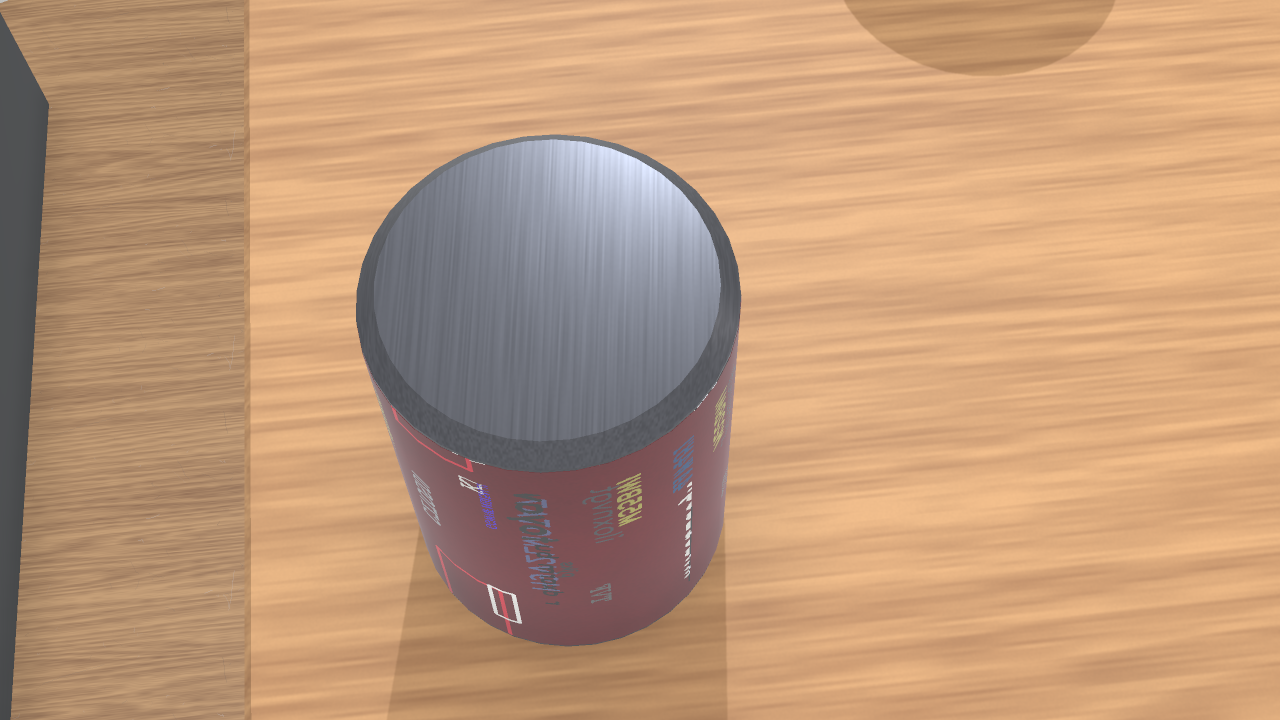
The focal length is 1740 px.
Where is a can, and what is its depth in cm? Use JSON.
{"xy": [557, 380], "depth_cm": 32.1}
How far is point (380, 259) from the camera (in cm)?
33.3
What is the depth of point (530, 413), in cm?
31.8
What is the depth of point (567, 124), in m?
0.480
